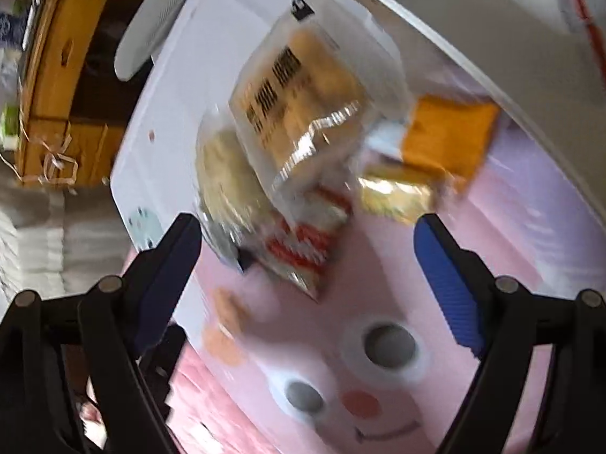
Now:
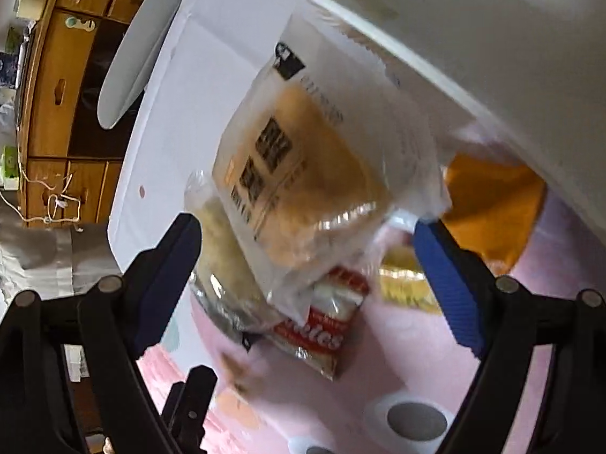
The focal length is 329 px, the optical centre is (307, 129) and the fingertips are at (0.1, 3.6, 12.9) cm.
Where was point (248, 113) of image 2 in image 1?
[268, 46]
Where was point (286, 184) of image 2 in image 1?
[294, 95]
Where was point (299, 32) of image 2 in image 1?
out of view
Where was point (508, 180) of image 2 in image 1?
[466, 115]
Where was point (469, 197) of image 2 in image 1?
[434, 125]
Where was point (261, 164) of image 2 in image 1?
[275, 82]
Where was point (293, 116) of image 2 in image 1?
[303, 46]
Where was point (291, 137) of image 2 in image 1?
[300, 59]
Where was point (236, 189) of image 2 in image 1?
[251, 107]
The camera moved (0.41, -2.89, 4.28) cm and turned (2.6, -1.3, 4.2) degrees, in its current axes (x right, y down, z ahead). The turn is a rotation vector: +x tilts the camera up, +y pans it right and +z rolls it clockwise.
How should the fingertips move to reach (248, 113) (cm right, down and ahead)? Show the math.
Same point in image 1: (268, 46)
Lens distortion: small
Without the rotation = (268, 46) rotated by (-2.6, 1.3, -4.2) degrees = (271, 65)
Disparity in y = 65 - 113 = -48 px
Pixels from centre = 65 - 129 = -64 px
Depth = (focal length * move down - pixels from centre * move ahead) / disparity = (329 * (-2.89) - (-64) * 4.28) / (-48) = (-950.81 - (-273.92)) / (-48) = -676.89 / (-48) = 14.1 cm
Right of the camera = (x - centre x) * depth / focal length = (248 - 307) * 14.1 / 329 = -2.5 cm
Down from the camera = (y - centre y) * depth / focal length = (113 - 129) * 14.1 / 329 = -0.7 cm
From the fingertips = (right, down, depth) - fingertips = (-2.5, -0.7, 14.1) - (0.1, 3.6, 12.9) = (-2.6, -4.3, 1.2) cm
Would the fingertips close on that exact spot? no
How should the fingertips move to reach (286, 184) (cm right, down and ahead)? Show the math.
Same point in image 1: (294, 95)
Lens distortion: small
Without the rotation = (294, 95) rotated by (-2.6, 1.3, -4.2) degrees = (300, 111)
Disparity in y = 111 - 184 = -73 px
Pixels from centre = 111 - 129 = -18 px
Depth = (focal length * move down - pixels from centre * move ahead) / disparity = (329 * (-2.89) - (-18) * 4.28) / (-73) = (-950.81 - (-77.04)) / (-73) = -873.77 / (-73) = 12.0 cm
Right of the camera = (x - centre x) * depth / focal length = (286 - 307) * 12.0 / 329 = -0.8 cm
Down from the camera = (y - centre y) * depth / focal length = (184 - 129) * 12.0 / 329 = 2.0 cm
From the fingertips = (right, down, depth) - fingertips = (-0.8, 2.0, 12.0) - (0.1, 3.6, 12.9) = (-0.9, -1.6, -0.9) cm
Would the fingertips close on that exact spot? maybe
